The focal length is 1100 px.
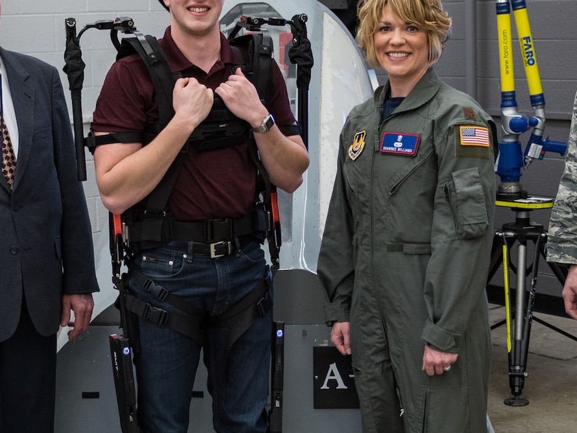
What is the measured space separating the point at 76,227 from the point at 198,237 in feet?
1.20

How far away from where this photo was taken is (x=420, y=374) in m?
2.40

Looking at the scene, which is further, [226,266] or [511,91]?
[511,91]

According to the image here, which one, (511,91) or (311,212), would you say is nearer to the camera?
(311,212)

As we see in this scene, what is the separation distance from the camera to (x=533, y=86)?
4.57 meters

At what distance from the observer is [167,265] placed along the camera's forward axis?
7.96ft

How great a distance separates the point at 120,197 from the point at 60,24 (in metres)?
3.74

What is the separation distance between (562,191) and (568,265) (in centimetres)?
18

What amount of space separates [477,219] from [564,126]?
330 centimetres

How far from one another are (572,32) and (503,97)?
1.02 metres

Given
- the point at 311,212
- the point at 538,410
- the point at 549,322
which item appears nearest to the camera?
the point at 311,212

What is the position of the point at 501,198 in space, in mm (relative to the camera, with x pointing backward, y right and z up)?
(-4343, 834, 68)

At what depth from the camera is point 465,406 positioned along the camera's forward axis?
2406mm

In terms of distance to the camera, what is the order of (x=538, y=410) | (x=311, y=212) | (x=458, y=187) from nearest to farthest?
(x=458, y=187) < (x=311, y=212) < (x=538, y=410)

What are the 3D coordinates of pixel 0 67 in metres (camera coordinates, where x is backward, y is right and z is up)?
(-2.54, -0.67, 0.34)

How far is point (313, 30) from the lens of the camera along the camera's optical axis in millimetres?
3322

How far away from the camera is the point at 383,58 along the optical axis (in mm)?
2434

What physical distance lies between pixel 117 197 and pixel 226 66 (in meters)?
0.40

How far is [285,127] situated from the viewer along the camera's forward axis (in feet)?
8.46

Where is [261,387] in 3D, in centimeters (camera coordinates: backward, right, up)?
(-255, -6, -40)

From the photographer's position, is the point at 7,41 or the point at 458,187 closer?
the point at 458,187

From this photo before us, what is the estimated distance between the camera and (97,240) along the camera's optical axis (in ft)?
19.7

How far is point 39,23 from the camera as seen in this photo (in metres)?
5.76
